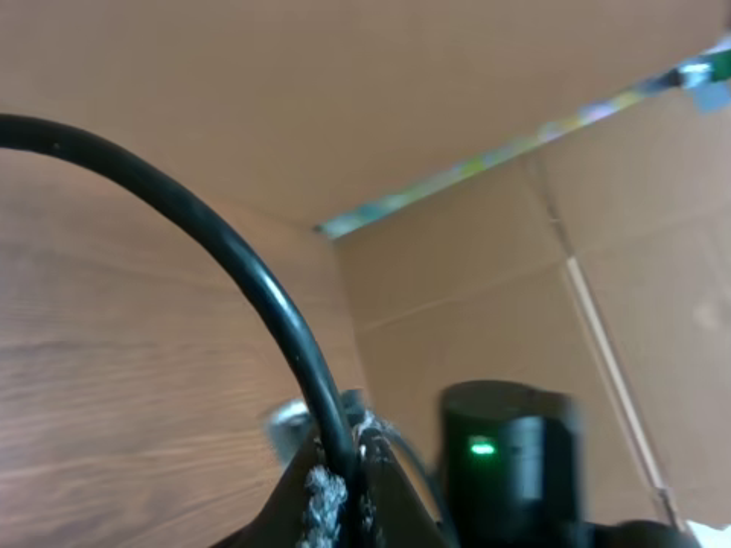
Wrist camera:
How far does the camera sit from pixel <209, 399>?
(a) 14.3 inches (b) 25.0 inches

(b) 25.0 inches

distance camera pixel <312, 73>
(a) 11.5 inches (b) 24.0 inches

(b) 24.0 inches

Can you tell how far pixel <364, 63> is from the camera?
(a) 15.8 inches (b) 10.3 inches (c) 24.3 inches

(c) 24.3 inches

